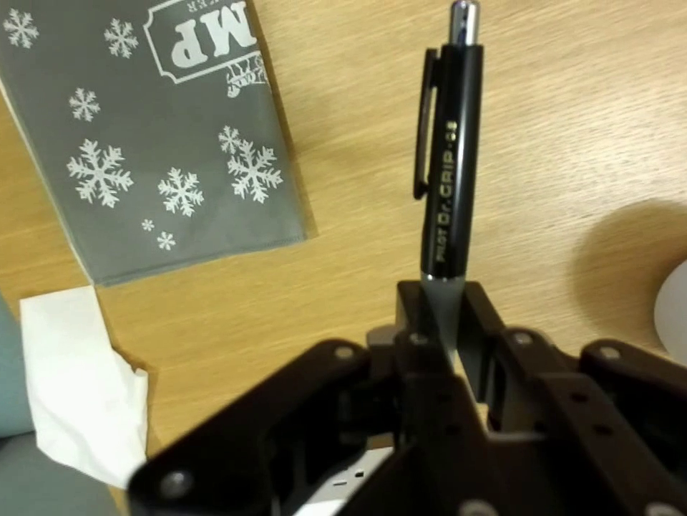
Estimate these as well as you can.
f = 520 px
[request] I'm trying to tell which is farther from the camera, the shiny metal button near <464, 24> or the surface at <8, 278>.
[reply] The surface at <8, 278> sits farther back.
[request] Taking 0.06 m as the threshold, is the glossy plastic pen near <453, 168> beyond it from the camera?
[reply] yes
